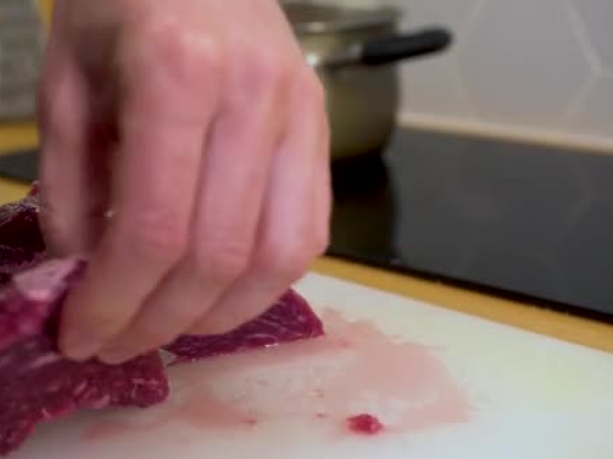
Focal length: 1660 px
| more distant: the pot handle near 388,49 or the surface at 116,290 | the pot handle near 388,49 |
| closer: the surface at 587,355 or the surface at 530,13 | the surface at 587,355 |
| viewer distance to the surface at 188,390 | 68 centimetres |
